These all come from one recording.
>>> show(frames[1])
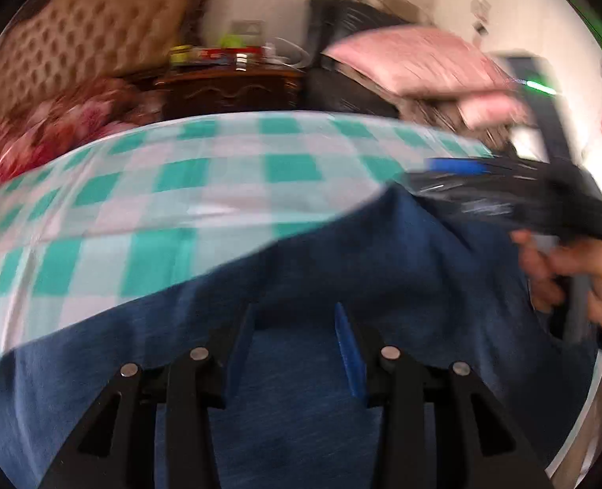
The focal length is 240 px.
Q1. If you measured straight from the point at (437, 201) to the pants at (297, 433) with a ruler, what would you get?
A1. 18.9 cm

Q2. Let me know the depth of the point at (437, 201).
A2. 17.6 cm

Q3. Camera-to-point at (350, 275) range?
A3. 14.2 cm

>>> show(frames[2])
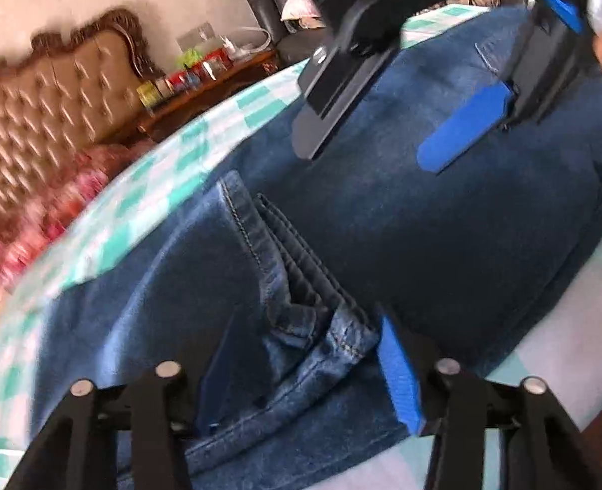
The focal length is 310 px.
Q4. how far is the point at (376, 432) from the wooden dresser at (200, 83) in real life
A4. 125.5 cm

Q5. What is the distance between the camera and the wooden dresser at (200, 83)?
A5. 105.3 cm

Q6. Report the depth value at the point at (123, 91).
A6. 111.1 cm

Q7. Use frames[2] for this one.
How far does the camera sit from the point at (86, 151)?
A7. 108.6 cm

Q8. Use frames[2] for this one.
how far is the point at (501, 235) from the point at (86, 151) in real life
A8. 147.6 cm

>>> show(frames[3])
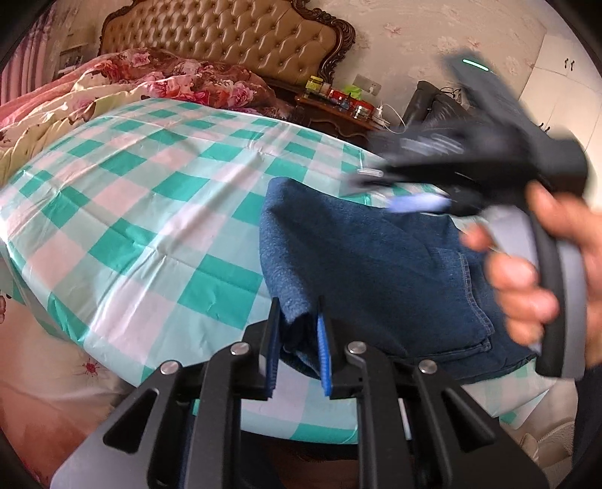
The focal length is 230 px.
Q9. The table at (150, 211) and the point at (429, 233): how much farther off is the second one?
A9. 10.9 cm

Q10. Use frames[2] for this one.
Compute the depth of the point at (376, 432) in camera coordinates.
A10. 10.1 cm

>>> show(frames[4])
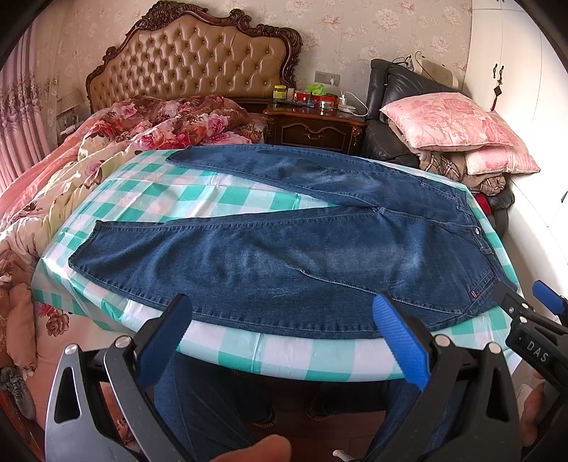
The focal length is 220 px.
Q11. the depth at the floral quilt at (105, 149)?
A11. 67.5 cm

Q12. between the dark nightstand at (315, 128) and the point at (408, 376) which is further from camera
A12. the dark nightstand at (315, 128)

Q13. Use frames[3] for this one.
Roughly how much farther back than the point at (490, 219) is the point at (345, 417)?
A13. 3.7 cm

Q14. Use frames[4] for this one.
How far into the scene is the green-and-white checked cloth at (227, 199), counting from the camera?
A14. 46.1 cm

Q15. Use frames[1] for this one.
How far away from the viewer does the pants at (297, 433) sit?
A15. 8.7 cm

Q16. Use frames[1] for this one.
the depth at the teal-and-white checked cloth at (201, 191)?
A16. 19.9 cm

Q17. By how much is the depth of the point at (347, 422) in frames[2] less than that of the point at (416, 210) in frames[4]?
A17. 31.7 cm

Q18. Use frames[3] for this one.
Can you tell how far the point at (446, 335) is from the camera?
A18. 19.8 cm

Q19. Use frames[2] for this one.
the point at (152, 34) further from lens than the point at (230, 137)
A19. yes

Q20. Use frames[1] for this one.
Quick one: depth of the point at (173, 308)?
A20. 11.1 cm

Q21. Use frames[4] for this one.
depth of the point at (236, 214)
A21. 41.7 cm

